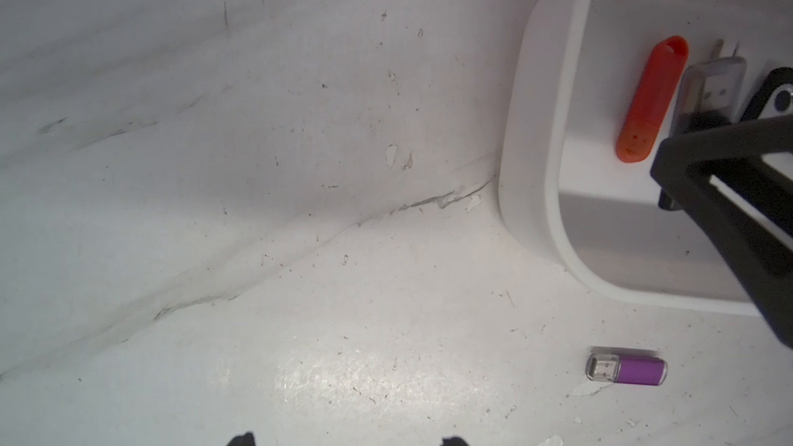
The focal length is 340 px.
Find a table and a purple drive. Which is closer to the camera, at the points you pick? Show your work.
Table: at (141, 230), depth ≈ 18.8 cm
Purple drive: at (628, 370), depth ≈ 21.5 cm
Compare the depths: 18.8 < 21.5
Answer: table
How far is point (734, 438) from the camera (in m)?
0.237
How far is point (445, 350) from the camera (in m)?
0.211
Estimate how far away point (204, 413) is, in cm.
20.7
